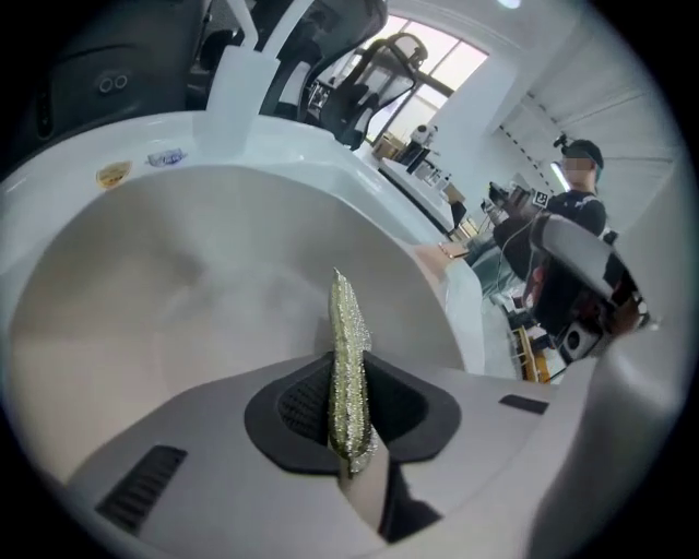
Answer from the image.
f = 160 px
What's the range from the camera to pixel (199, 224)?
4.9 inches
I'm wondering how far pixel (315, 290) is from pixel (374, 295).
2.8 inches
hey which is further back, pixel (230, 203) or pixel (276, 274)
pixel (276, 274)
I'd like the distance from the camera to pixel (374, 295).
7.2 inches
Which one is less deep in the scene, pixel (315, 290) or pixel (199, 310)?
pixel (199, 310)
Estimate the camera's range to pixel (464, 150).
106.2 inches
